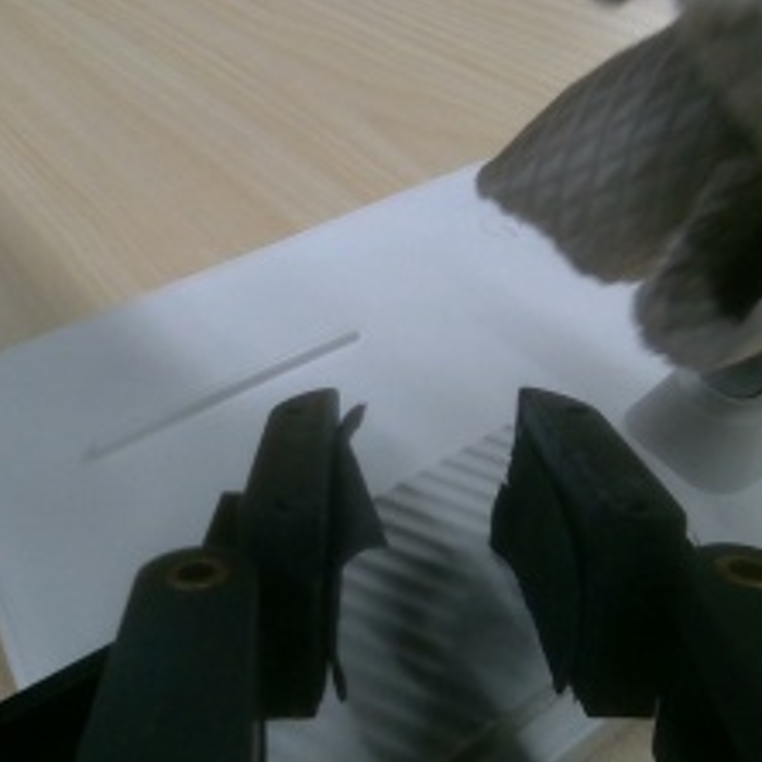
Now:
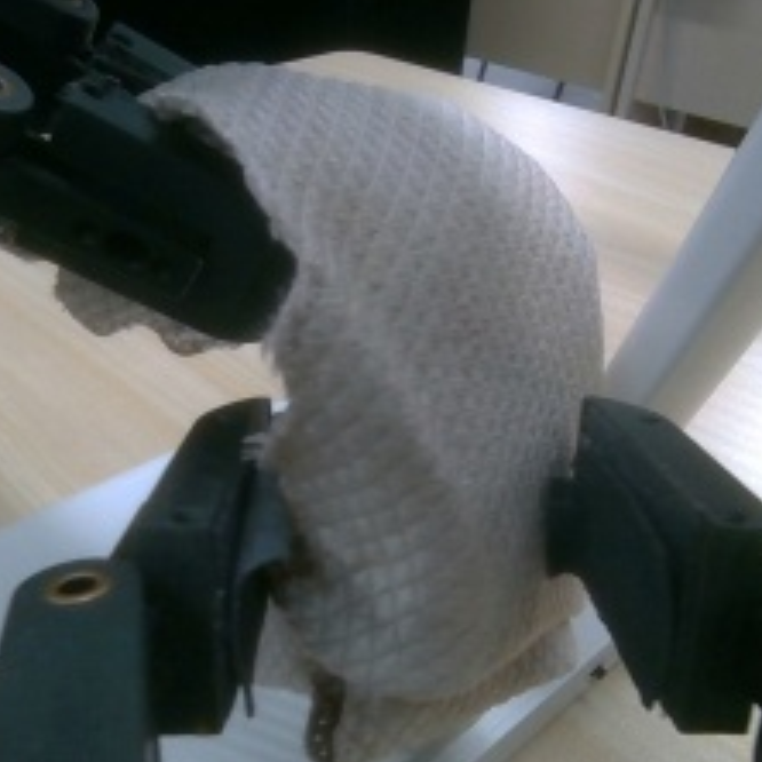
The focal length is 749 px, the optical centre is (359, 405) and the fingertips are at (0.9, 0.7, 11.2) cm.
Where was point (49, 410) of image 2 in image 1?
[138, 197]
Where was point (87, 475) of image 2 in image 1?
[175, 266]
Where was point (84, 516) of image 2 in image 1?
[165, 312]
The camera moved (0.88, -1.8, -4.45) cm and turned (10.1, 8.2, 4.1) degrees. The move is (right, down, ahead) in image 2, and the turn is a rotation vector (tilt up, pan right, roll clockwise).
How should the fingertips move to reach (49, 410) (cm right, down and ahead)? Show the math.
Match in image 1: (138, 197)
Lens distortion: small
Without the rotation = (138, 197) rotated by (-10.1, -8.2, -4.1) degrees = (14, 347)
Parallax in y = 347 − 410 = -63 px
Pixels from centre = 347 − 405 = -58 px
Depth = (focal length × move down − pixels from centre × move ahead) ÷ parallax = (749 × (-1.8) − (-58) × (-4.45)) ÷ (-63) = (-1348.2 − 258.1) ÷ (-63) = -1606.3 ÷ (-63) = 25.5 cm
Right of the camera = (x − centre x) × depth ÷ focal length = (49 − 359) × 25.5 ÷ 749 = -10.6 cm
Down from the camera = (y − centre y) × depth ÷ focal length = (410 − 405) × 25.5 ÷ 749 = 0.2 cm
From the fingertips = (right, down, depth) − fingertips = (-10.6, 0.2, 25.5) − (0.9, 0.7, 11.2) = (-11.5, -0.5, 14.3) cm
Is that point where the fingertips would close? no
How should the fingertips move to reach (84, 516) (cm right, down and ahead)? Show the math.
Match in image 1: (165, 312)
Lens distortion: small
Without the rotation = (165, 312) rotated by (-10.1, -8.2, -4.1) degrees = (45, 462)
Parallax in y = 462 − 516 = -54 px
Pixels from centre = 462 − 405 = 57 px
Depth = (focal length × move down − pixels from centre × move ahead) ÷ parallax = (749 × (-1.8) − 57 × (-4.45)) ÷ (-54) = (-1348.2 − (-253.65)) ÷ (-54) = -1094.55 ÷ (-54) = 20.3 cm
Right of the camera = (x − centre x) × depth ÷ focal length = (84 − 359) × 20.3 ÷ 749 = -7.5 cm
Down from the camera = (y − centre y) × depth ÷ focal length = (516 − 405) × 20.3 ÷ 749 = 3.0 cm
From the fingertips = (right, down, depth) − fingertips = (-7.5, 3.0, 20.3) − (0.9, 0.7, 11.2) = (-8.4, 2.3, 9.1) cm
Is that point where the fingertips would close? no
